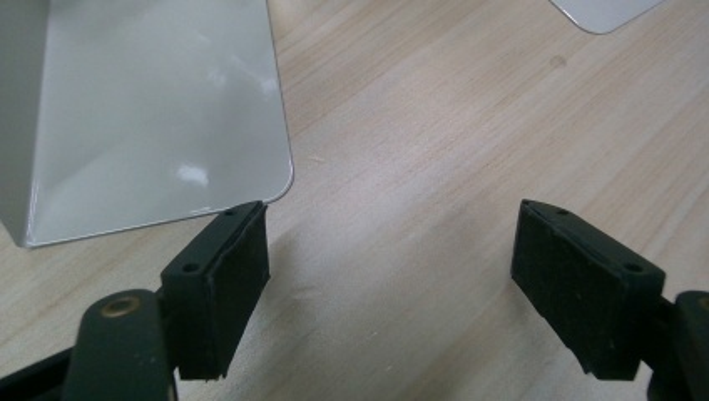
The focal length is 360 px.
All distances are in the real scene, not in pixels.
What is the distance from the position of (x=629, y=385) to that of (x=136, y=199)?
0.490 feet

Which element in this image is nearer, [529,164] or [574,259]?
[574,259]

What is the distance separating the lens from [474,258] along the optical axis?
0.114 m

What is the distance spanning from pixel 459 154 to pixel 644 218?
64mm

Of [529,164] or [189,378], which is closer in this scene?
[189,378]

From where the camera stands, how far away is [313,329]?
107mm

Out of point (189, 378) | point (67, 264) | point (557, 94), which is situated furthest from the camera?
point (557, 94)

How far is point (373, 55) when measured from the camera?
0.140 m

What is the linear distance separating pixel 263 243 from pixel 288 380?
0.041m

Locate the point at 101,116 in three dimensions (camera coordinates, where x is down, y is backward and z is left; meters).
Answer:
(-0.030, -0.129, 0.091)

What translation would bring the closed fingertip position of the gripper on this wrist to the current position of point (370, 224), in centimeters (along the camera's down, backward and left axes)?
(0.0, -0.4, 0.5)

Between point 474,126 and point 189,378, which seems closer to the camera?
point 189,378

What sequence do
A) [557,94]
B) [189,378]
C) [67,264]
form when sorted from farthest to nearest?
[557,94], [67,264], [189,378]

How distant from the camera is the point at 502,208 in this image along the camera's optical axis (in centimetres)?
12.0

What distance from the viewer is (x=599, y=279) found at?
66mm

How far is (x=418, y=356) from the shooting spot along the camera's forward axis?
0.104 meters

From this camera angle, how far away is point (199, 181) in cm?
12.2

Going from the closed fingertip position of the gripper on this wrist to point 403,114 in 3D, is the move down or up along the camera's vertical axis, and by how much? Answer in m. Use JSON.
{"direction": "up", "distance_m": 0.039}

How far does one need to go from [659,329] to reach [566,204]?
6.6cm

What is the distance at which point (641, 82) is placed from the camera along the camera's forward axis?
0.137 metres

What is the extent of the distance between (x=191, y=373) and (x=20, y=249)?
8.9cm

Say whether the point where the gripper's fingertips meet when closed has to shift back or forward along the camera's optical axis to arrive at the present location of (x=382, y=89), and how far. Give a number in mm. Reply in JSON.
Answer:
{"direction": "forward", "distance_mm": 21}

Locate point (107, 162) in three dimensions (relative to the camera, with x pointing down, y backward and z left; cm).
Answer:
(-1.3, -12.3, 8.5)

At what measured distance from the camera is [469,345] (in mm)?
106

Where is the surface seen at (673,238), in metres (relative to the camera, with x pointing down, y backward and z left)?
(0.012, -0.117, -0.104)

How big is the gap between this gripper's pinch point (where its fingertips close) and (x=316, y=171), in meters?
0.030
